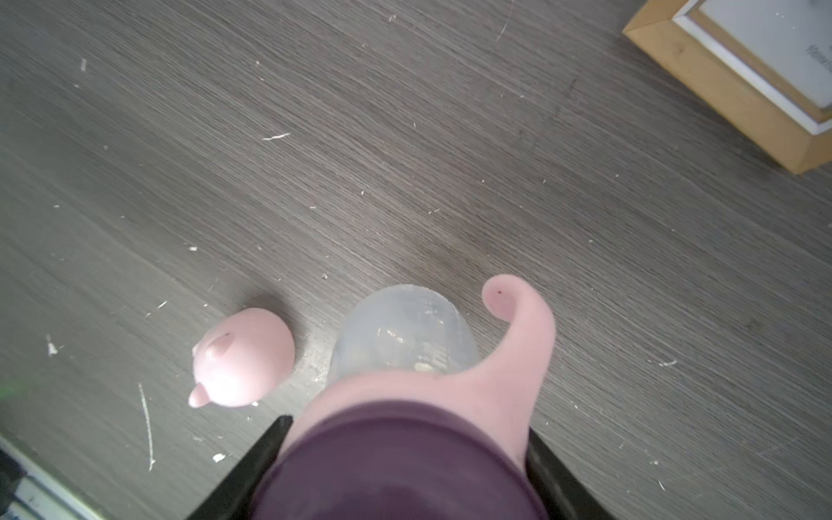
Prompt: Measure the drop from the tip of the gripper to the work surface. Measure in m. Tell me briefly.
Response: I'd estimate 0.140 m.

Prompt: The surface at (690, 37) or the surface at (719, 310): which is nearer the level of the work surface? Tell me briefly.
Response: It's the surface at (719, 310).

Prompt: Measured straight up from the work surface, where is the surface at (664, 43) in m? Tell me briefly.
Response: It's 0.018 m up.

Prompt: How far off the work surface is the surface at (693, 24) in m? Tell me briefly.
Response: Its height is 0.030 m.

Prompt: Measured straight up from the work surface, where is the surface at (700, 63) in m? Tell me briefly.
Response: It's 0.020 m up.

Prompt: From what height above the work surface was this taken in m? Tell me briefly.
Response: It's 0.231 m up.

